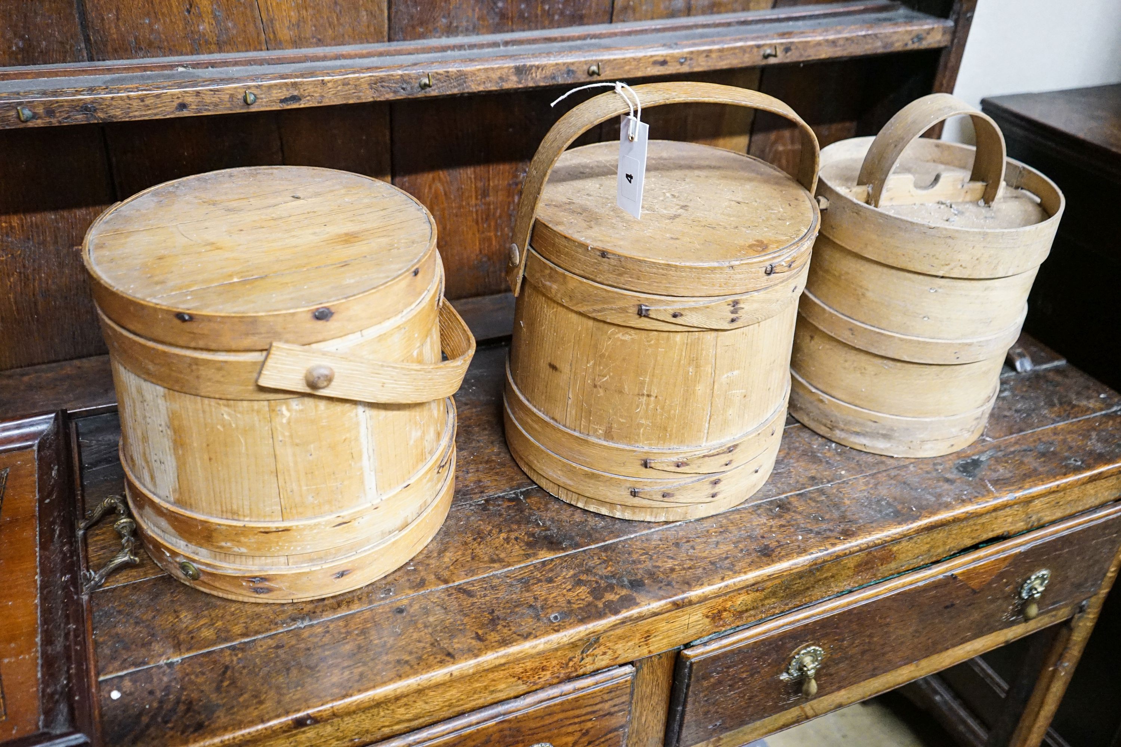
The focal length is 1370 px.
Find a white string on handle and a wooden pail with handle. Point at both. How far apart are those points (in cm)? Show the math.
White string on handle: at (619, 90), depth: about 101.1 cm
Wooden pail with handle: at (656, 315), depth: about 98.8 cm
Difference in the image plane: about 17.0 cm
Depth difference = 101.1 - 98.8 = 2.3 cm
Total distance = sqrt(difference in the image plane^2 + depth difference^2) = sqrt(17.0^2 + 2.3^2) = 17.2 cm
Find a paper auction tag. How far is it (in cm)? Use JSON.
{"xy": [631, 164], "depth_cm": 102.8}
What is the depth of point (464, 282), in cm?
133.8
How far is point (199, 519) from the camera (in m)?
0.951
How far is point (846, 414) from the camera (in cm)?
118.7
